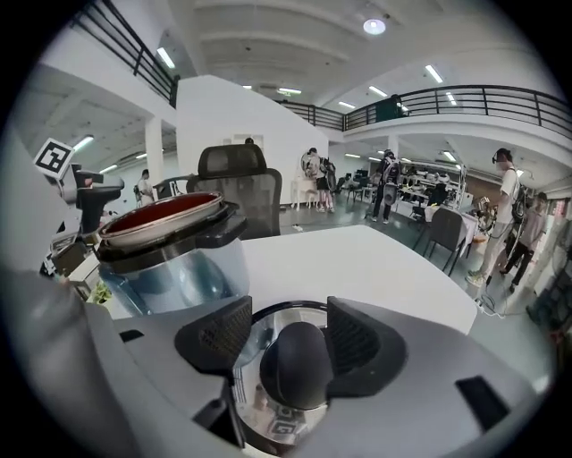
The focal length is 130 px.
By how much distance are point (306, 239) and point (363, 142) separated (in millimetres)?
6574

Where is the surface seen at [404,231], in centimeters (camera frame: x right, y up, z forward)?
(251.9, 0.4, 245.1)

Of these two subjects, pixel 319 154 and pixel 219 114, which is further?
pixel 319 154

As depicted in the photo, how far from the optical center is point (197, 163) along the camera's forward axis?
9.169 ft

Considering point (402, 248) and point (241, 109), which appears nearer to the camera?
point (402, 248)

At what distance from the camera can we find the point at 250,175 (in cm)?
68.8

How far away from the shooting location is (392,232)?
7.882 feet

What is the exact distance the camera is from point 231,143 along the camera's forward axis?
2.84 m

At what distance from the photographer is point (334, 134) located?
5185 millimetres

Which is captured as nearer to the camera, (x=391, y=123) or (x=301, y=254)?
(x=301, y=254)

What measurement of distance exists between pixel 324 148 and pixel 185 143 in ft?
12.59

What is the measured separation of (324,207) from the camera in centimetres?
374.4

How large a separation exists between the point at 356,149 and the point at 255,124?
5159 mm

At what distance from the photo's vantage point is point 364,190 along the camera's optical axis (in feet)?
17.83

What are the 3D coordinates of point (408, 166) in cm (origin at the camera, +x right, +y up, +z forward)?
(356.9, 193.3, 304.1)

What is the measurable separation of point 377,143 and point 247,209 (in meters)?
6.26

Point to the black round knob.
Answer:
(298,365)

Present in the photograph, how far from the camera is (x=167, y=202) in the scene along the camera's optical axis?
230mm
